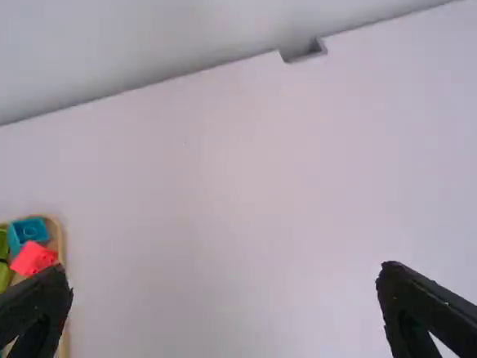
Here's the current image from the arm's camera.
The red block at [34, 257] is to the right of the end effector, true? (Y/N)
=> N.
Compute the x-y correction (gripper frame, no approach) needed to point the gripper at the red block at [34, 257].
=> Move 197 millimeters left and 159 millimeters down.
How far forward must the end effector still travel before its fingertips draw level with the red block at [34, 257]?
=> I'd say 183 millimeters.
